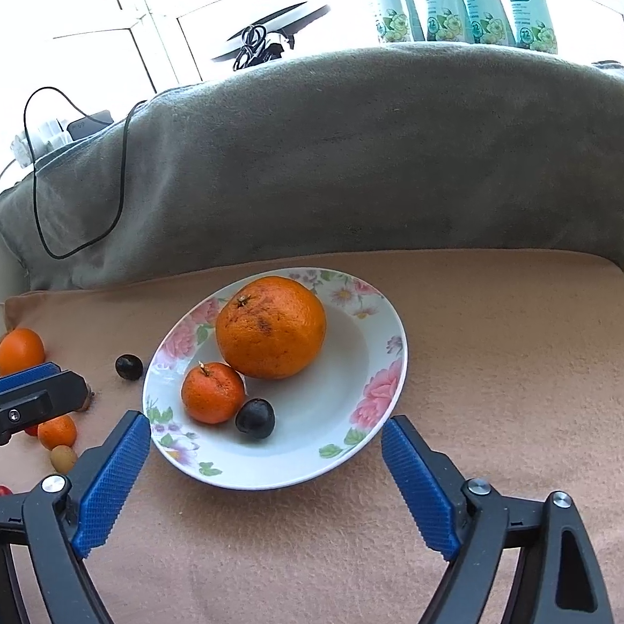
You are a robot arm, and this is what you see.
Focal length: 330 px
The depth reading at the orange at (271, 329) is 19.3 centimetres.
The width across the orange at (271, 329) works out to 6.8 centimetres.
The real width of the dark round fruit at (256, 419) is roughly 2.3 centimetres.
